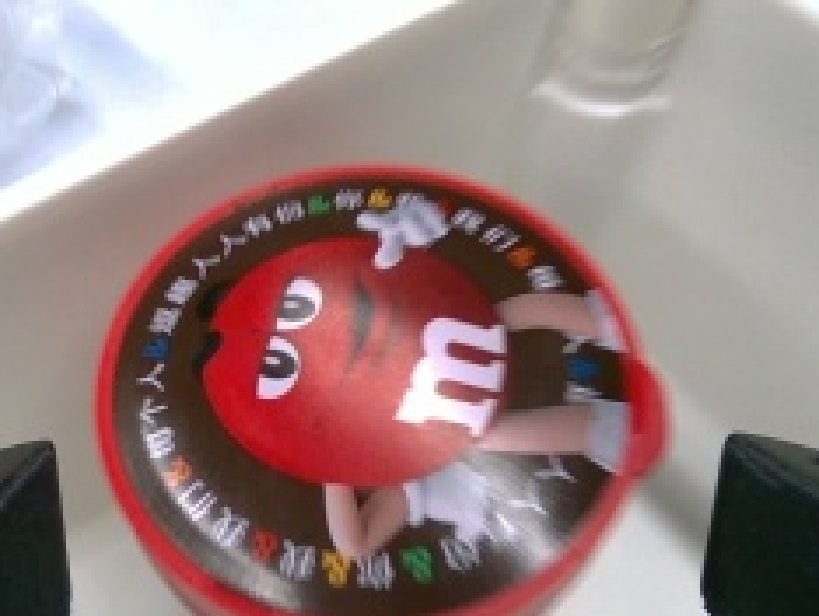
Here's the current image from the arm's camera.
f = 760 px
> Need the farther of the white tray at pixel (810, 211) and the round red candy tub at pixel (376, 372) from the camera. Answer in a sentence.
Of the two, the white tray at pixel (810, 211) and the round red candy tub at pixel (376, 372), the farther is the white tray.
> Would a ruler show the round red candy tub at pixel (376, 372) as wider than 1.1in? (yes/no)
Yes.
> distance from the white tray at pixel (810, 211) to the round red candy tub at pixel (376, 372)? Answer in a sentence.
The distance separating the white tray at pixel (810, 211) and the round red candy tub at pixel (376, 372) is roughly 86mm.
